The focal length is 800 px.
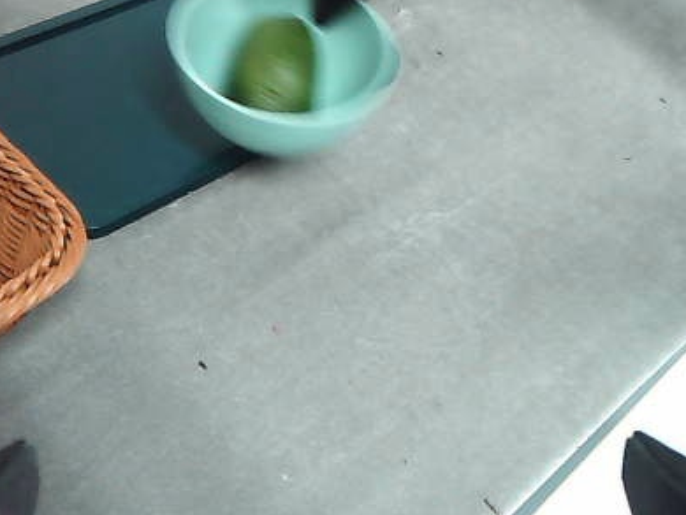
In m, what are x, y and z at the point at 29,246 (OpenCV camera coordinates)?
(-0.152, -0.005, 0.385)

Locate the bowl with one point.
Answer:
[284, 125]

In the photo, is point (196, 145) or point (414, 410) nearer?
point (414, 410)

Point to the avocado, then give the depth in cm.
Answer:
[277,64], 47.8 cm

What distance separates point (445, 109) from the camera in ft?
1.80

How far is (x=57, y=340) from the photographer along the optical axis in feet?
1.32

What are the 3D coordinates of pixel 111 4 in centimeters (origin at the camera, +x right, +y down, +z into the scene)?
(-15.9, -17.4, 55.1)

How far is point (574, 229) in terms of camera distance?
0.51m

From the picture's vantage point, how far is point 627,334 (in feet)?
1.52

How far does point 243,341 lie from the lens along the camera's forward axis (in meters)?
0.42

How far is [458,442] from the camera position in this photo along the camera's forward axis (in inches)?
16.05

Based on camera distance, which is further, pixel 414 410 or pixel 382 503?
pixel 414 410

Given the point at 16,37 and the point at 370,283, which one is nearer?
the point at 370,283

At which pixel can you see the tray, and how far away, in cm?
(94, 125), 48.6 cm

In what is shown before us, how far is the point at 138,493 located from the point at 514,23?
0.44 meters

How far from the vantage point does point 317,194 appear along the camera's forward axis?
1.600 ft

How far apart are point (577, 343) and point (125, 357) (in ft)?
0.82

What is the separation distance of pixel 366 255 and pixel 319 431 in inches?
4.50

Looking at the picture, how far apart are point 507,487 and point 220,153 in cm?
25.5

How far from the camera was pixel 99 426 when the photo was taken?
0.38 m
